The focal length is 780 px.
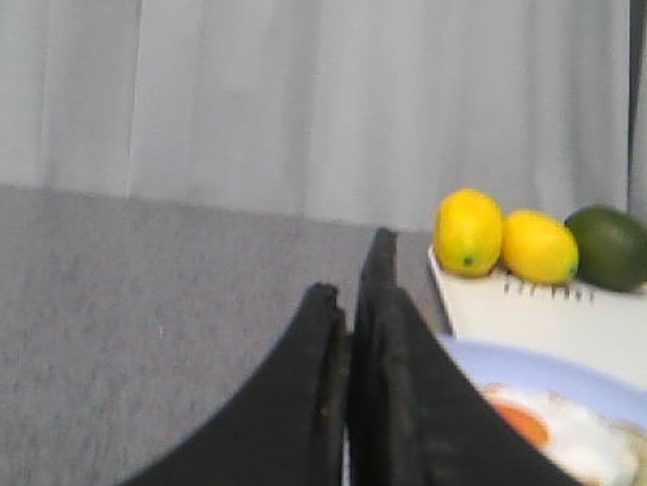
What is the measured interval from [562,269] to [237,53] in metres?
0.379

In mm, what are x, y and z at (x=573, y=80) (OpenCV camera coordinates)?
(253, -164, 767)

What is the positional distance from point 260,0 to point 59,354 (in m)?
0.426

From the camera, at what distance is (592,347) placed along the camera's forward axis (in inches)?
22.20

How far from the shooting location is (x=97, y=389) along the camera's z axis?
0.441 meters

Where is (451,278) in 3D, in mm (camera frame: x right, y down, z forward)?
(111, 31, 675)

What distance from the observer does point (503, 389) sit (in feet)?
1.355

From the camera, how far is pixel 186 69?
2.557 ft

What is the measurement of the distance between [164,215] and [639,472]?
1.755ft

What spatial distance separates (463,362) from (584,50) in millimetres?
433

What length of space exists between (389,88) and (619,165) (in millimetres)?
249

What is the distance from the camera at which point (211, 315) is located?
55.4cm

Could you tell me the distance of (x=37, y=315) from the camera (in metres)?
0.529

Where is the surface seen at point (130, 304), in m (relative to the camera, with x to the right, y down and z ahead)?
(-0.134, 0.042, 0.558)

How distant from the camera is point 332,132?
0.800 metres

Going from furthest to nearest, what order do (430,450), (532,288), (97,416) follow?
(532,288) > (97,416) > (430,450)

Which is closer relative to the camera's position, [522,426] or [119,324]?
[522,426]

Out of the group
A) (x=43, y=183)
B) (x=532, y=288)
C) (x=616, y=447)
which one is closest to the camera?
(x=616, y=447)

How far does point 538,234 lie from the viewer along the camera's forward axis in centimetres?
66.9

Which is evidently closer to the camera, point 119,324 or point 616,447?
point 616,447

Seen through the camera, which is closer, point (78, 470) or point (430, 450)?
point (430, 450)

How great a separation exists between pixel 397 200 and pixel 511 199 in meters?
0.121

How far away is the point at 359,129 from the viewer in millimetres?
798
